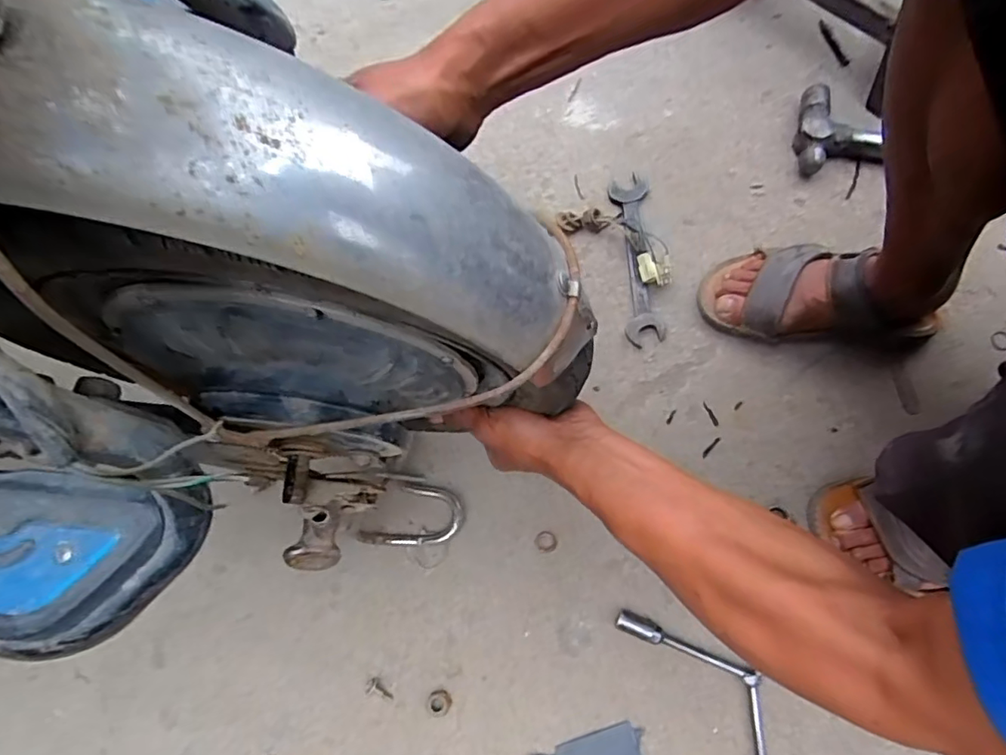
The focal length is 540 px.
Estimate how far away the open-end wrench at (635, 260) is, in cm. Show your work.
Edge pixels: (635, 174), (656, 338)
True size across the line of sight ~ 18.9 cm
Apparent size = sqrt((656 - 635)**2 + (338 - 174)**2) = 165 px
Distance = focal length * true size / apparent size = 540 * 18.9 / 165 = 61.9 cm
